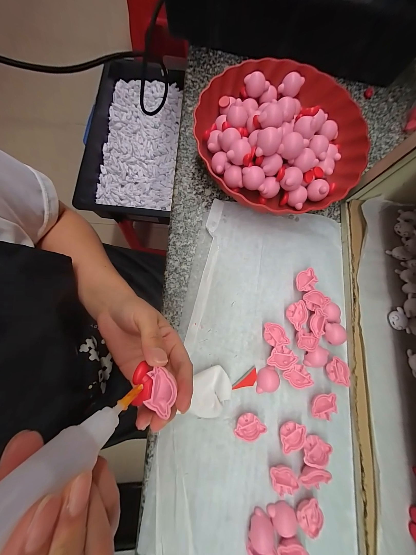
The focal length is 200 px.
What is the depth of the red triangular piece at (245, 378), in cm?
24.9
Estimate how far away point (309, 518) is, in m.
0.216
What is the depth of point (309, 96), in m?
0.245
